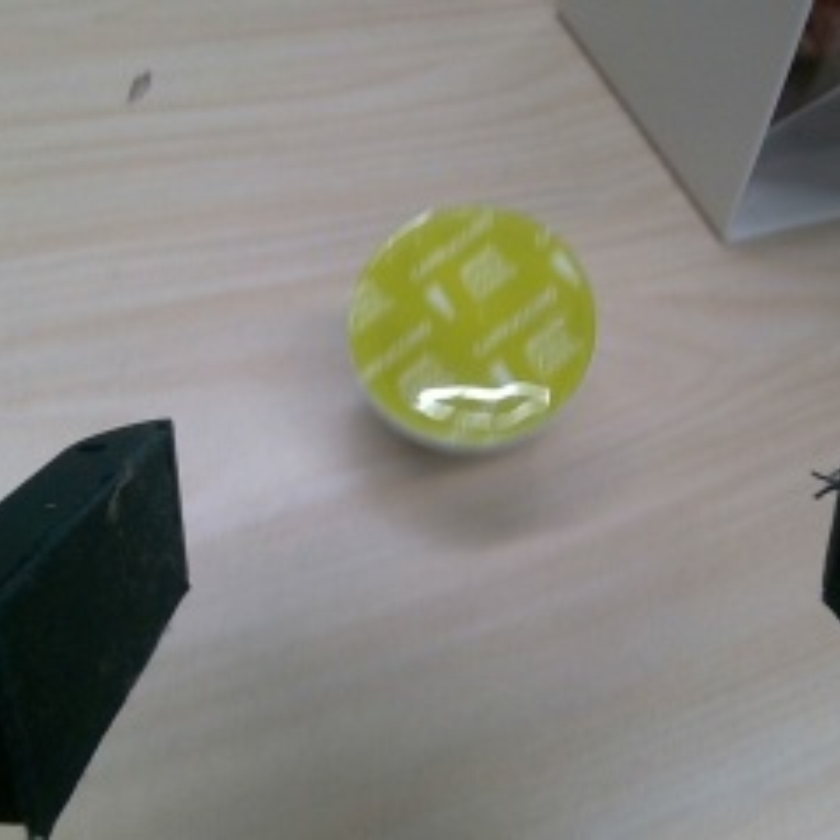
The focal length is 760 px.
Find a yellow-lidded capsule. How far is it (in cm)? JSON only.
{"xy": [477, 323], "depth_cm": 15.7}
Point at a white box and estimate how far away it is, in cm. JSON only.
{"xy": [750, 106], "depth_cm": 20.9}
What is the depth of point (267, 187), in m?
0.223
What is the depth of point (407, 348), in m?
0.156
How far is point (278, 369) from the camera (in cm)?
19.0
